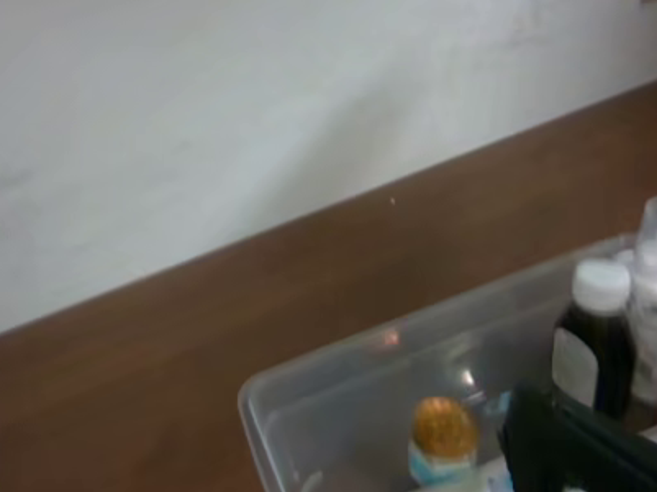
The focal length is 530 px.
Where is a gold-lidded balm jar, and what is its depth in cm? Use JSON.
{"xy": [444, 435], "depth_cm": 32.7}
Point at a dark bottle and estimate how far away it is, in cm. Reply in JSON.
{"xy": [595, 351], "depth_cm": 33.5}
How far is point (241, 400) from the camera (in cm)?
32.5
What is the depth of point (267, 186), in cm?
65.7
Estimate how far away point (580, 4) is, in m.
0.713
